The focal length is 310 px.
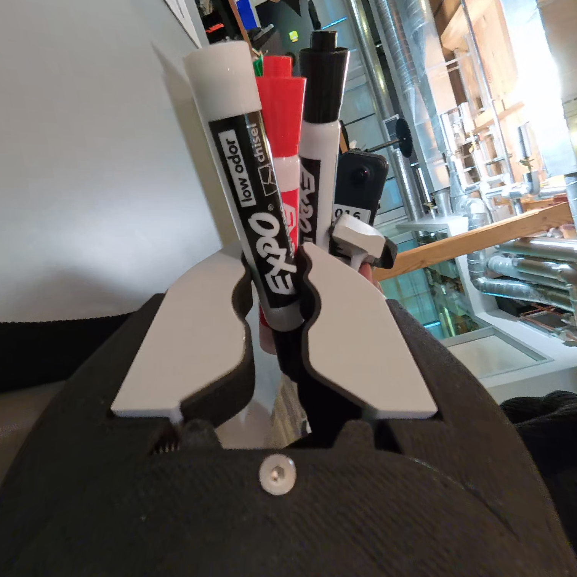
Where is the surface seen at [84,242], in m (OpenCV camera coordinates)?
(-0.096, -0.023, 0.141)

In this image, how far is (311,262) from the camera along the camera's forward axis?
111mm

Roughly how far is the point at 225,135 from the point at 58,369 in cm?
9.9

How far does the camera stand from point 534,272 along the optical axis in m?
2.816

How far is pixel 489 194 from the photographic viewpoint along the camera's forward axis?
3638 mm

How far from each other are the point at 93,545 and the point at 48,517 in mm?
12

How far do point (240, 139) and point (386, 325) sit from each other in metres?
0.067

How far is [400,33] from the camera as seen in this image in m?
4.425

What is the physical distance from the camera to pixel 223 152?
0.087 metres

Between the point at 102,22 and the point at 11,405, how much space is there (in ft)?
0.886

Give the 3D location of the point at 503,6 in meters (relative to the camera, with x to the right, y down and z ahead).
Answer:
(1.639, -2.161, 2.201)

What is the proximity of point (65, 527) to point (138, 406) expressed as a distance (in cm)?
2.1

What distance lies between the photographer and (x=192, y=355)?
77 mm

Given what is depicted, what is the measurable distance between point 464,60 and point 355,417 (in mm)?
5639

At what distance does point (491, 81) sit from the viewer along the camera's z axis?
3.739 m

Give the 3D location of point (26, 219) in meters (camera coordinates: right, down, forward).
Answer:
(-0.102, -0.028, 0.116)

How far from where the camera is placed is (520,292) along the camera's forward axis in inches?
134.37

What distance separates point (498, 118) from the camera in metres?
3.552
